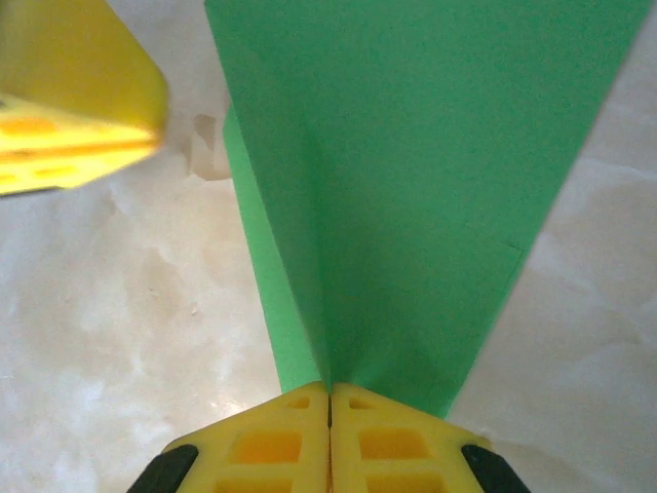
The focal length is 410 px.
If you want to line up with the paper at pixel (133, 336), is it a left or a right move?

left

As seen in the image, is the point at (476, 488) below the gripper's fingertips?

yes

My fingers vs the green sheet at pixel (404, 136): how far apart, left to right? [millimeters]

20 millimetres right

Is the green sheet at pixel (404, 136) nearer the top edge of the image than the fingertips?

yes

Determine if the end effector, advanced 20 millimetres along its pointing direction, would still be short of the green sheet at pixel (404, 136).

yes

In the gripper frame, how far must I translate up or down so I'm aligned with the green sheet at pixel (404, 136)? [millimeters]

53 millimetres up

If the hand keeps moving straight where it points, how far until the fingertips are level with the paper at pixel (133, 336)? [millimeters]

38 millimetres

